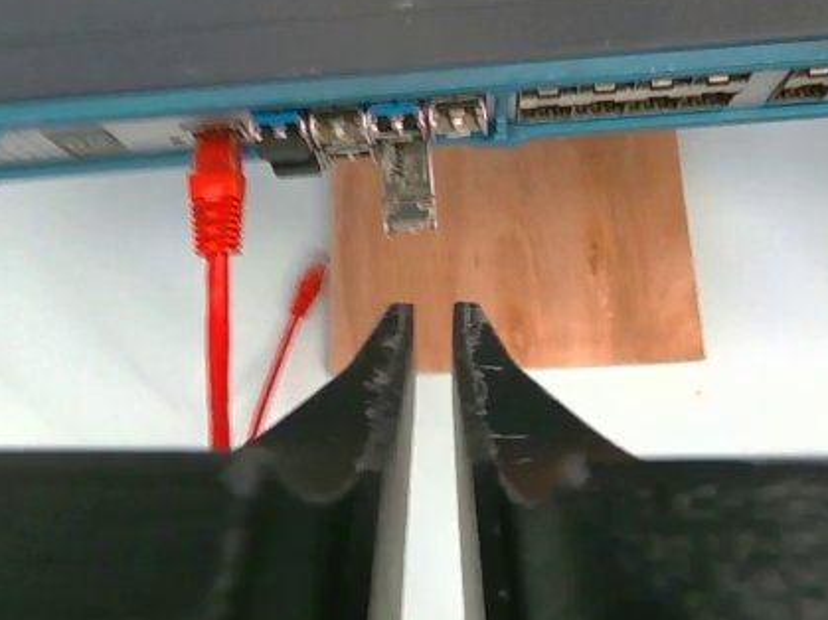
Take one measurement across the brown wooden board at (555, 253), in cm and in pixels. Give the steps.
True span ≈ 21.9 cm
Opposite edges: (330, 267), (689, 245)
Span in the image = √((689 - 330)² + (267 - 245)²) = 360 px
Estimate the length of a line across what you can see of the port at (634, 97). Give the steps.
True span ≈ 5.8 cm
Opposite edges: (517, 107), (742, 89)
Span in the image = √((742 - 517)² + (107 - 89)²) = 226 px
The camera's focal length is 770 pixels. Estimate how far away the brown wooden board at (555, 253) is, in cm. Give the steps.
Depth = focal length × true span / span in the image = 770 × 21.9 / 360 = 46.8 cm
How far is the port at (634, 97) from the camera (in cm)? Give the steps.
Depth = focal length × true span / span in the image = 770 × 5.8 / 226 = 19.8 cm
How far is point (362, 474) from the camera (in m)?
0.072
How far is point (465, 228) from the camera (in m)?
0.482
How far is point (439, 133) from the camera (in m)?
0.196
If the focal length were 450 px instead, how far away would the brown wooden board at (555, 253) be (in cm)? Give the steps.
Depth = focal length × true span / span in the image = 450 × 21.9 / 360 = 27.4 cm
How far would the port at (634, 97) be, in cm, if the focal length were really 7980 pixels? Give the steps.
Depth = focal length × true span / span in the image = 7980 × 5.8 / 226 = 204.8 cm
